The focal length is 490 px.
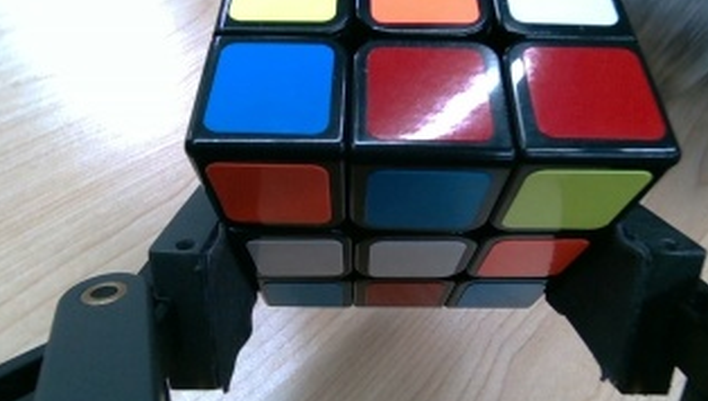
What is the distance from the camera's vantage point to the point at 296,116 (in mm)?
63

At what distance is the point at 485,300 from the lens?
10.4 centimetres

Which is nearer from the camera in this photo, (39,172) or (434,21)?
(434,21)

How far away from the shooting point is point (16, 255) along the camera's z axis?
0.522 feet

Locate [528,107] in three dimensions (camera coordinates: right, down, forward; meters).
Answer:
(0.023, -0.012, 0.064)

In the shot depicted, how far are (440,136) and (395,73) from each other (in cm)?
1.2

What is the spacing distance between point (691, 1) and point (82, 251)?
0.699ft

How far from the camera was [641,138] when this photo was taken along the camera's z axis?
0.06 meters

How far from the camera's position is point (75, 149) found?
0.19 m

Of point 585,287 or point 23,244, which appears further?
point 23,244

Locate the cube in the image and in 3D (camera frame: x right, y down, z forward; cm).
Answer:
(429, 113), at (1.0, -1.1, 6.4)

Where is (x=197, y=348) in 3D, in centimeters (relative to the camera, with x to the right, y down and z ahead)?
(-2.5, 2.4, 7.8)

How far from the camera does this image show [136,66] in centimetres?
21.5

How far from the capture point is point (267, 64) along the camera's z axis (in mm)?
67

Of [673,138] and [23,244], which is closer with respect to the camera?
[673,138]

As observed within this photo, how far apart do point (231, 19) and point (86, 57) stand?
0.605 feet

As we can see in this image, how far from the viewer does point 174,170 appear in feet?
0.59

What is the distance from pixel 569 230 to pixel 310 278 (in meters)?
0.05
